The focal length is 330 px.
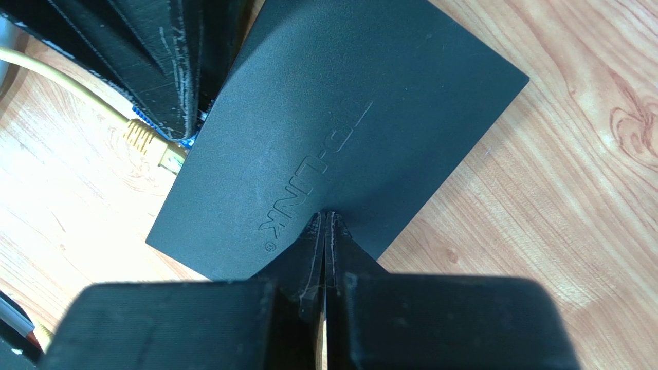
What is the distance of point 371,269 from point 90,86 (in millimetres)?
186

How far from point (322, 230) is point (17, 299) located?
0.264 m

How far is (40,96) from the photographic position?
0.616 feet

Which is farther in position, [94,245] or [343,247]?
[94,245]

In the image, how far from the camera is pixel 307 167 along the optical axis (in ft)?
0.470

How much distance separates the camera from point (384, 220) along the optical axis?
0.487 ft

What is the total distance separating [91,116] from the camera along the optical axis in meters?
0.186

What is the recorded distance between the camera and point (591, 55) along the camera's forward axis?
0.139 m

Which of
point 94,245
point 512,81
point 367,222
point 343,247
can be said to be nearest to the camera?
point 343,247

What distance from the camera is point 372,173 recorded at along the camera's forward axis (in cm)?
14.2

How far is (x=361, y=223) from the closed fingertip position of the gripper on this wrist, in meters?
0.017

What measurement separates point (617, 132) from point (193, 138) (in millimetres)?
190

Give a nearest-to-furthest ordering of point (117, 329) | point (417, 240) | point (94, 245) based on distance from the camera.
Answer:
1. point (117, 329)
2. point (417, 240)
3. point (94, 245)

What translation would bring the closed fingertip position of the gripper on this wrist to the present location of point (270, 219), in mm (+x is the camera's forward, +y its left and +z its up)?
(4, 25, 1)

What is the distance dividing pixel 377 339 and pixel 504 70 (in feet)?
0.411

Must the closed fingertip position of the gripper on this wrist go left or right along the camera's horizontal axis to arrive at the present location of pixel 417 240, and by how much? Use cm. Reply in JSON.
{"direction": "right", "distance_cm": 5.0}

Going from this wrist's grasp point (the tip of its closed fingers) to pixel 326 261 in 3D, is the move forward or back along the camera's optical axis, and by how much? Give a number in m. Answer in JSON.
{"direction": "back", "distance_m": 0.054}

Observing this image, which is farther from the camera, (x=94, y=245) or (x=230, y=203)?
(x=94, y=245)

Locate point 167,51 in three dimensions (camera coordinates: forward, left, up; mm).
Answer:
(109, 52, 44)

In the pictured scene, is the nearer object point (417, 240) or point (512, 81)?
point (512, 81)

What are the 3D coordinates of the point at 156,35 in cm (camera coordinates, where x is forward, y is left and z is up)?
(10.5, 5.4, 4.8)

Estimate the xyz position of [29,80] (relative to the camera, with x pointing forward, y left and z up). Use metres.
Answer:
(0.186, 0.168, 0.058)

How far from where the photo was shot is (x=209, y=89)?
5.48 inches

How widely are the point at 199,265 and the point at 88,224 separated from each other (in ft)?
0.326

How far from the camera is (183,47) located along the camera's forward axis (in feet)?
0.349

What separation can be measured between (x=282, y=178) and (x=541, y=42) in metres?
0.126

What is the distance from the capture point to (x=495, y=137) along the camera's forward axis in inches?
6.12
